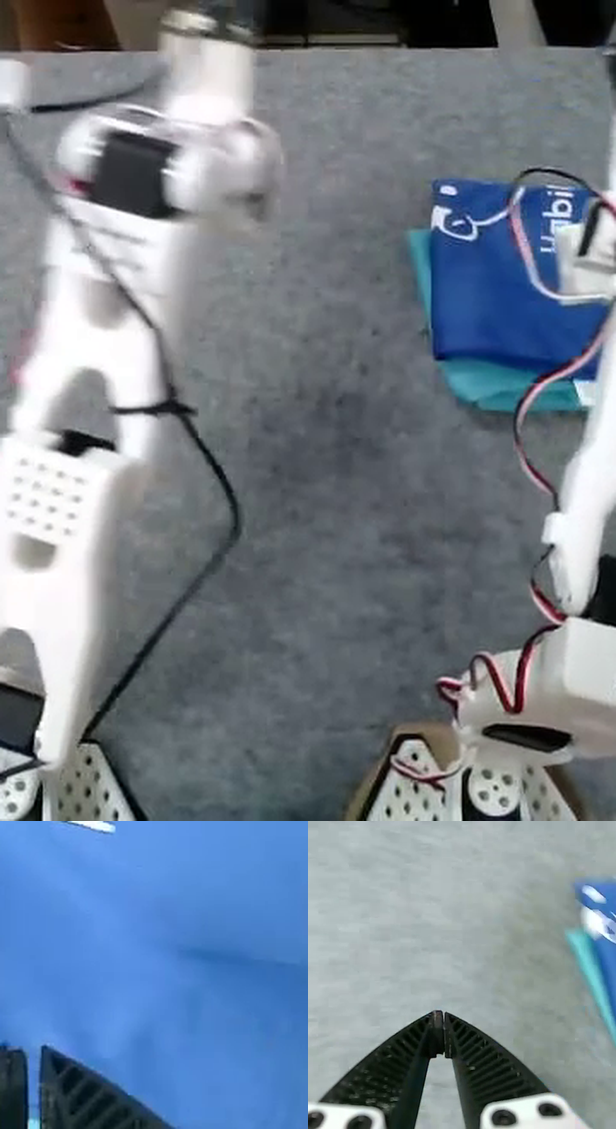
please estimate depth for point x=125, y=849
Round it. Roughly 23 cm
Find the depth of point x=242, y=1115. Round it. Roughly 23 cm
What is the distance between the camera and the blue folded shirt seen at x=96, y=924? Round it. Roughly 23 cm
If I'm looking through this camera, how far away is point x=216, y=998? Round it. Roughly 23 cm
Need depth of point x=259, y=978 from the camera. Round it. Roughly 24 cm
